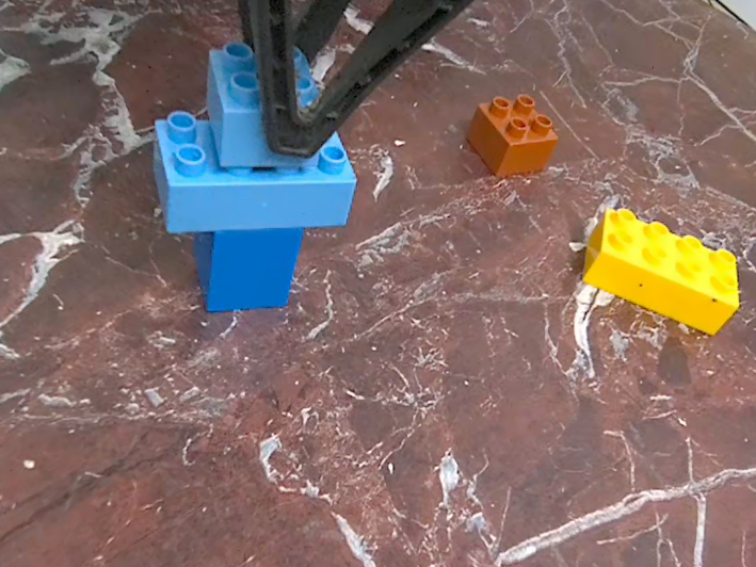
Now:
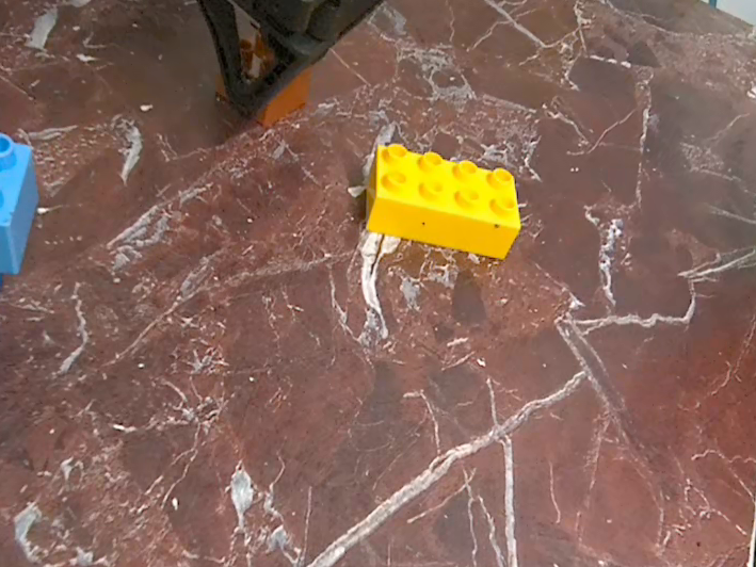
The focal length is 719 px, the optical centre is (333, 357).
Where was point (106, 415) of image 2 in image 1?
[341, 381]
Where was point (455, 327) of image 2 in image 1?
[660, 385]
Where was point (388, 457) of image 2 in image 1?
[584, 482]
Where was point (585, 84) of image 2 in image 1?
out of view
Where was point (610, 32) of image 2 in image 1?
out of view
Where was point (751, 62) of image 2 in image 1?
out of view
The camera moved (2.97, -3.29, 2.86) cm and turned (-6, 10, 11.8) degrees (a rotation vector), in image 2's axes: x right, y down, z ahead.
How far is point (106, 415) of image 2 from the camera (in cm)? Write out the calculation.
Same point in image 1: (341, 381)
Lens distortion: small
With the camera's turn undone = (341, 381) rotated by (6, -10, -11.8) degrees = (212, 317)
Shift in x = 212 - 106 = 106 px
Pixels from centre = 212 - 333 = -121 px
Depth = (focal length * move right - pixels from centre * move ahead) / shift = (719 * 2.97 - (-121) * 2.86) / 106 = (2135.43 - (-346.06)) / 106 = 2481.49 / 106 = 23.4 cm
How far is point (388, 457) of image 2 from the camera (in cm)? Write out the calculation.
Same point in image 1: (584, 482)
Lens distortion: small, but non-square pixels can throw off triangulation
Depth by eye ~ 25.0 cm
